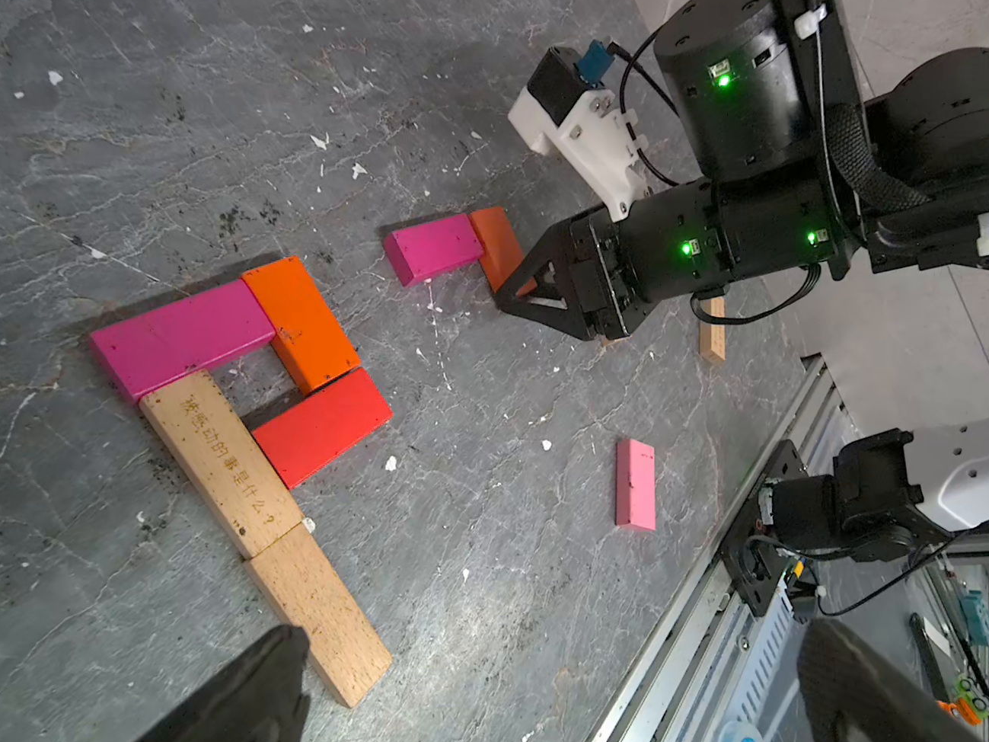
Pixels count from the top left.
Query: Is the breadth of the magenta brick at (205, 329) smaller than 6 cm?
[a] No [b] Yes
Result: b
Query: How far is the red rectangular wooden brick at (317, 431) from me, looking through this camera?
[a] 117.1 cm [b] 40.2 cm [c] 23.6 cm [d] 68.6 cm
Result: c
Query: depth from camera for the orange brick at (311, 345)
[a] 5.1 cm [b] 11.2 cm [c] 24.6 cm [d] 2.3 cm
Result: c
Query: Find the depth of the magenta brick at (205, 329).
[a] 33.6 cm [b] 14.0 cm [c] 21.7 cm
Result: c
